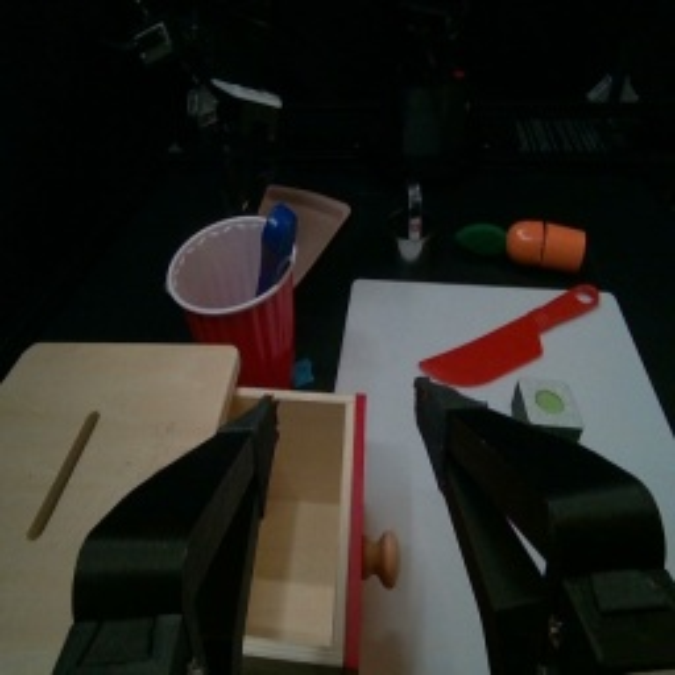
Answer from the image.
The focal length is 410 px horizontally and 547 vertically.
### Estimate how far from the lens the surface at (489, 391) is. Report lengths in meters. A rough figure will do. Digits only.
0.35

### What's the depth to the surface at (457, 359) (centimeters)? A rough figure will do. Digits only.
37

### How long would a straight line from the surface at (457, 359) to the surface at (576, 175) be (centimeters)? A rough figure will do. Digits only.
34

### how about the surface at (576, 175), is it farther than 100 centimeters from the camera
no

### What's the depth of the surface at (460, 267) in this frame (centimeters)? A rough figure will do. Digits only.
45

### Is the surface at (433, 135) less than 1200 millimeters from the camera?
yes

